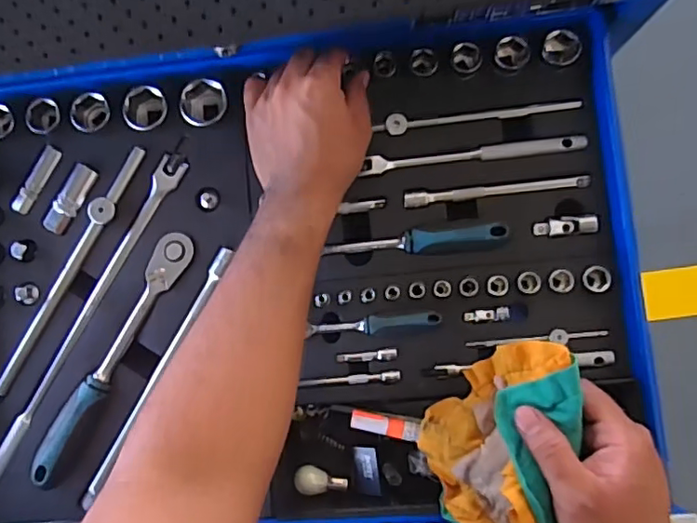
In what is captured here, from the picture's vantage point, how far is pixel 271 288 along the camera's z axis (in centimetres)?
38.7

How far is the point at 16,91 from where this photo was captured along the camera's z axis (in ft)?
1.619

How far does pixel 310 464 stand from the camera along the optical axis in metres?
0.483

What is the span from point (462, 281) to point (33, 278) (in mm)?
370

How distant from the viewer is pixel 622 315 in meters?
0.476

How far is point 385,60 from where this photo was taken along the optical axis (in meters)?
0.500

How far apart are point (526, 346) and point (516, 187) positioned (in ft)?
0.481

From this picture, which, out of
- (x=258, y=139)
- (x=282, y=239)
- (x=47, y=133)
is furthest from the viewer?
(x=47, y=133)

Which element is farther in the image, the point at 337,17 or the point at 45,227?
the point at 45,227

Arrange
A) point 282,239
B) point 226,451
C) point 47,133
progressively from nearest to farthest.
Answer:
point 226,451, point 282,239, point 47,133

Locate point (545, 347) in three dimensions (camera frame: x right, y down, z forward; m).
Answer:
(0.127, 0.057, 0.400)

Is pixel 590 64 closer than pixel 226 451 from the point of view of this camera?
No

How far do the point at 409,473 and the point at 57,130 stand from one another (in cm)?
42.8

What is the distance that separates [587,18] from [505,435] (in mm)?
337

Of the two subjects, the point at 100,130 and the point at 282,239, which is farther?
the point at 100,130

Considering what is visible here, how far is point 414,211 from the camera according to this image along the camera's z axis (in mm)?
492

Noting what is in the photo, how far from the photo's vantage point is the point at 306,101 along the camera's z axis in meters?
0.426

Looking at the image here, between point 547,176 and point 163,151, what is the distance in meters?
0.326

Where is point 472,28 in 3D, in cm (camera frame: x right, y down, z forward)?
(9.7, -18.8, 49.1)

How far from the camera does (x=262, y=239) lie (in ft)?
1.336

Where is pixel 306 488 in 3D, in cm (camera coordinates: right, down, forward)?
(-3.6, 18.9, 47.6)

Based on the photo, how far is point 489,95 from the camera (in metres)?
0.512

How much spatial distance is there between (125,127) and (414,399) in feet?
1.123
